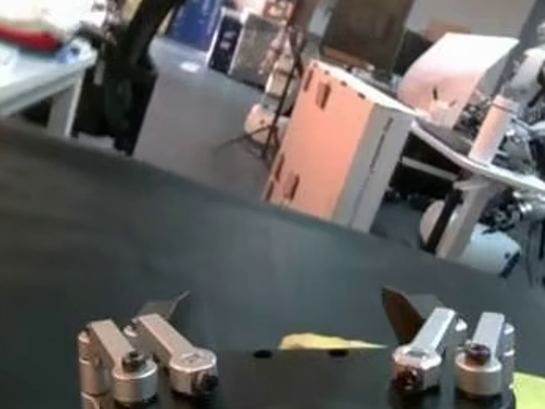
Q: How much distance separates the camera from the spot at (311, 261) in centimetres?
A: 52.3 cm
Q: How far away does the spot at (411, 117) sit from the point where this was shot in centimetres?
A: 124.2 cm
Q: how far is the spot at (411, 117) from the spot at (311, 261) in real life
[centimetres]
A: 82.2 cm
Q: Report the depth value at the spot at (214, 253). [centimetres]
A: 46.6 cm
